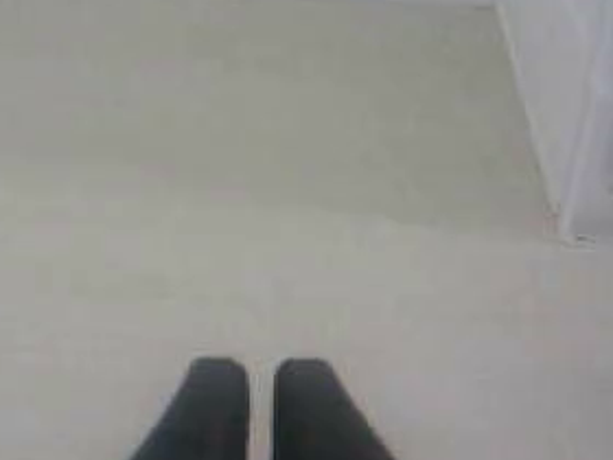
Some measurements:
> What is the distance between the camera and the point at 484,42 in centimetres? No need to be exact. Don't use digits.
sixty-three centimetres
> Could you estimate how far the point at 174,382 is from the camera in centimetres? No need to be exact. Don't use digits.
thirty-eight centimetres
> How much more distant than the point at 36,217 is the point at 174,112 in centimetres? No need to be exact. Don't use digits.
eight centimetres
